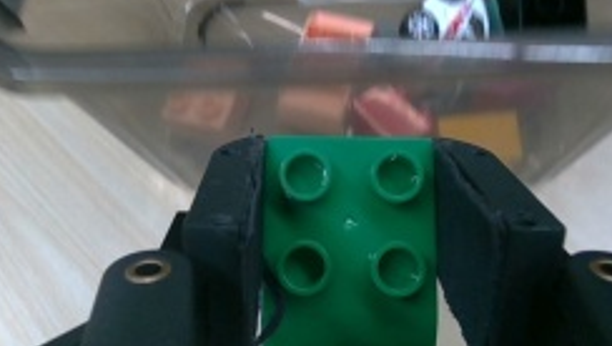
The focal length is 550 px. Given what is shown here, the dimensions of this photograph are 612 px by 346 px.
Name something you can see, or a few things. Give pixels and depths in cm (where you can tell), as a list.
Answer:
- clear box (372,53)
- green brick (347,251): 10.1 cm

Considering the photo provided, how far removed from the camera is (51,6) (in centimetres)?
19.1

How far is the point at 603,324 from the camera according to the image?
6.3 centimetres

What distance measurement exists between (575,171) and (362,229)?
187 mm

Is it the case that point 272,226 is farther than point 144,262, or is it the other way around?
point 272,226

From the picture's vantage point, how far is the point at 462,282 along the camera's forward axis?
0.088 metres

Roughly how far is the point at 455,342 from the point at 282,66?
0.149 meters

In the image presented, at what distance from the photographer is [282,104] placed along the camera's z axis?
16.9 centimetres

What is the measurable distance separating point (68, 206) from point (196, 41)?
0.361 feet

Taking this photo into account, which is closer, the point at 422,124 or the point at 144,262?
the point at 144,262

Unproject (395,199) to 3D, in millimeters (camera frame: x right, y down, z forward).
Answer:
(16, 5, 100)

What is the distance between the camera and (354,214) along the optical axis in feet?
0.337

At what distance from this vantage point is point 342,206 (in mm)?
103

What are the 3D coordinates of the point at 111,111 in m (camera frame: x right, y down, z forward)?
(-0.064, -0.020, 0.179)

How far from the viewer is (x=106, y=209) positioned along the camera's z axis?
263 mm

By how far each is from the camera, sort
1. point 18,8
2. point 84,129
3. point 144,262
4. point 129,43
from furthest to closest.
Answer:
point 84,129 → point 129,43 → point 18,8 → point 144,262

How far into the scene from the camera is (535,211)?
78 mm

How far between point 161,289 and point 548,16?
22.1cm
